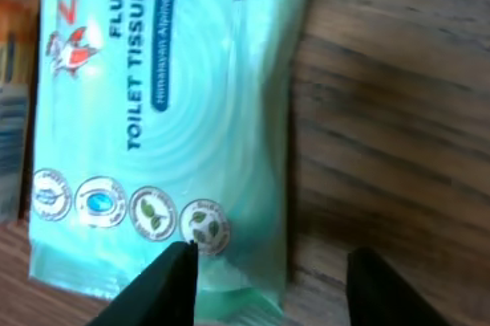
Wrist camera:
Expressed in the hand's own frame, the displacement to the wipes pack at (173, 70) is 2 centimeters left, 4 centimeters up and 3 centimeters forward.
